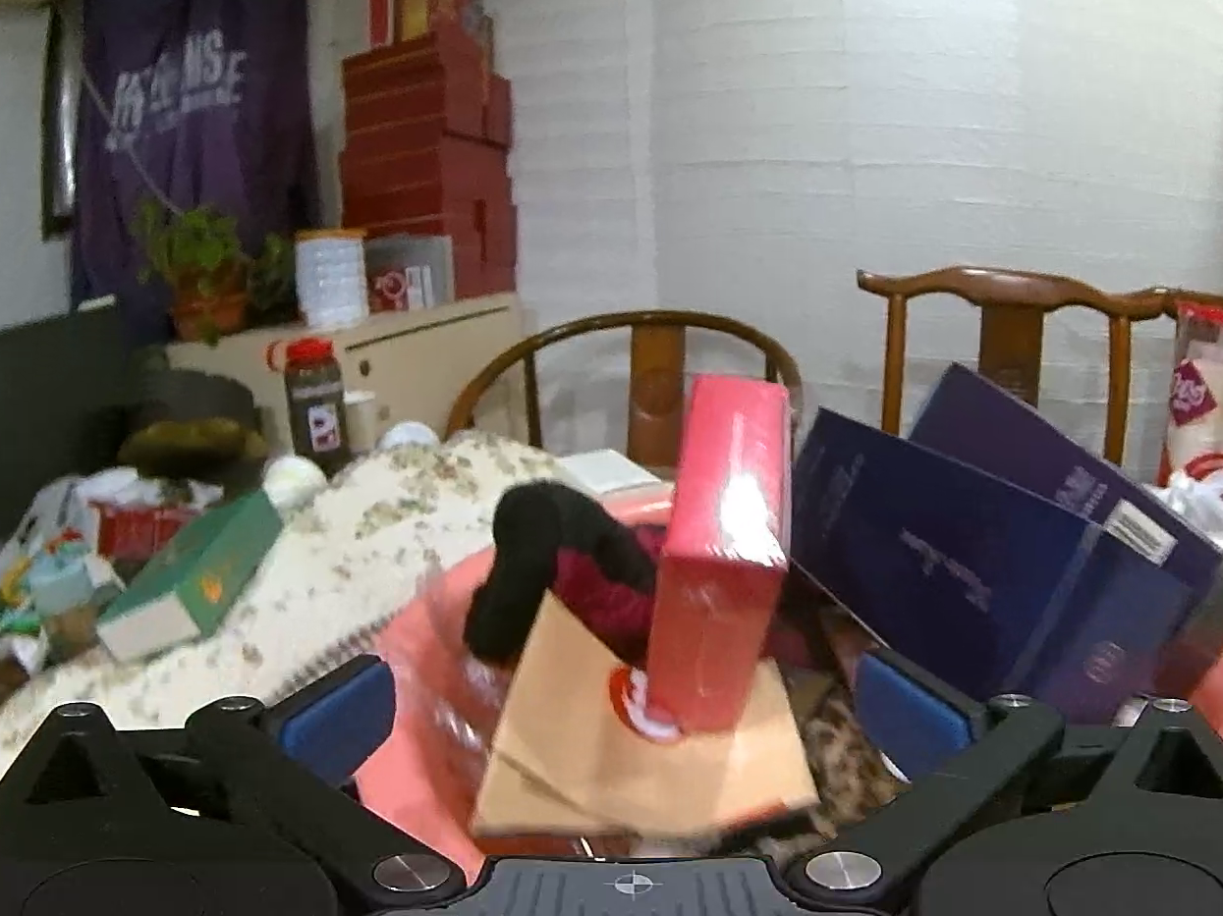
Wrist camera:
I'm curious how wide the red box at pixel column 726, row 546 is.
Answer: about 0.033 metres
What length does the red box at pixel column 726, row 546 have?
Answer: about 0.121 metres
